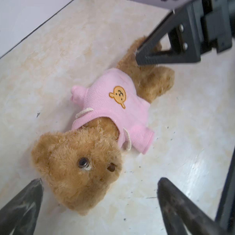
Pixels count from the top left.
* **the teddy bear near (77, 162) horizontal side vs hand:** left
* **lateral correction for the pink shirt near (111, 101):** 2.5 centimetres to the right
